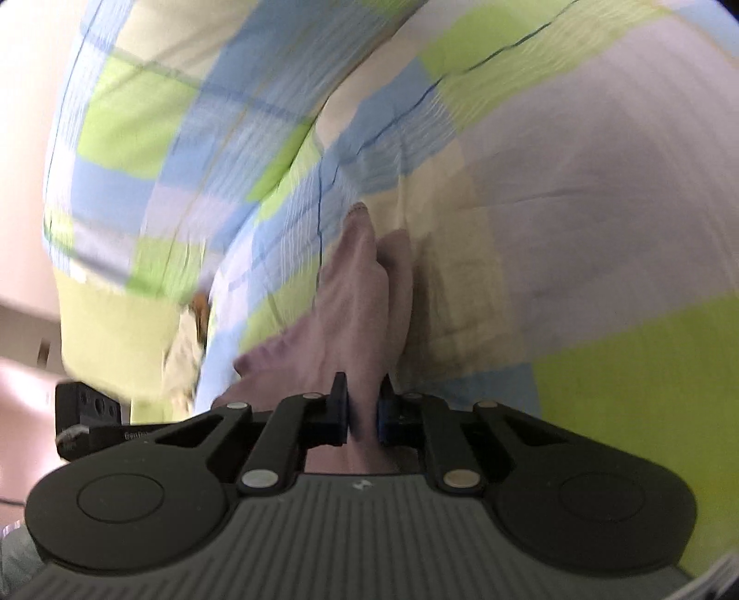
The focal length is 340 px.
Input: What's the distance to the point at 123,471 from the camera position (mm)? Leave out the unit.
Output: 49
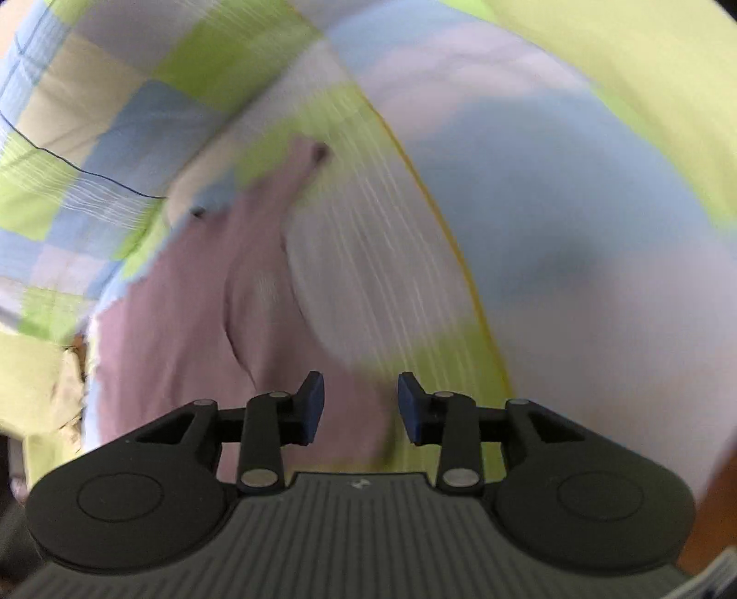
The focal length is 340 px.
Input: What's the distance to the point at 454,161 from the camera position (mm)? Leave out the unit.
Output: 203
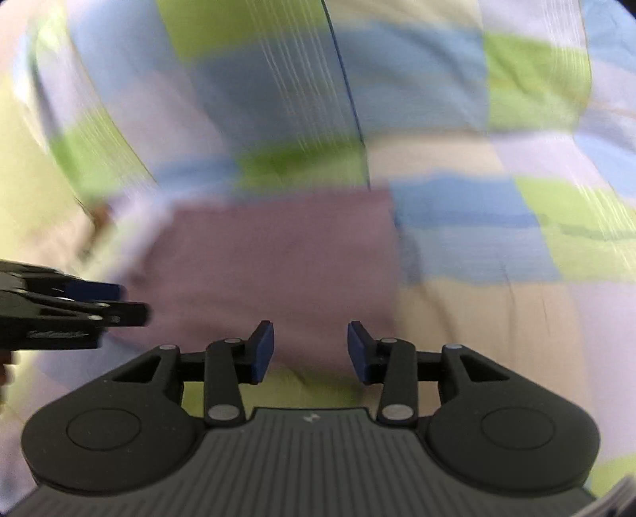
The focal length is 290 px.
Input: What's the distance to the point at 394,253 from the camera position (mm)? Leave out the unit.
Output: 237
